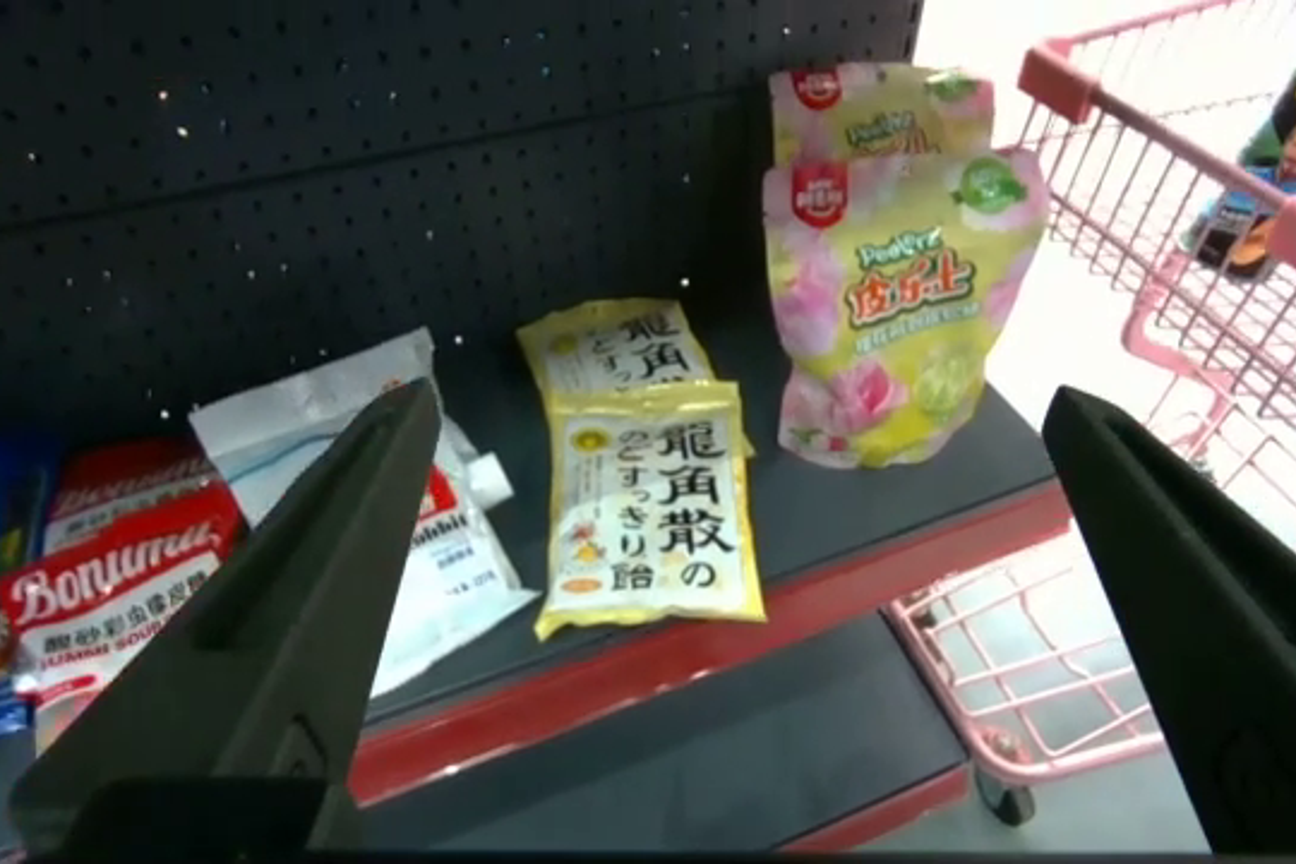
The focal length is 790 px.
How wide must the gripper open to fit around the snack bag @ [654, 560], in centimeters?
12.0 centimeters
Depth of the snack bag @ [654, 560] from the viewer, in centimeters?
46.6 centimeters
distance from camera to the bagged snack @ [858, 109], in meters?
0.557 meters
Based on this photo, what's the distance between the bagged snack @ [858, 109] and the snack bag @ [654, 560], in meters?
0.351 meters
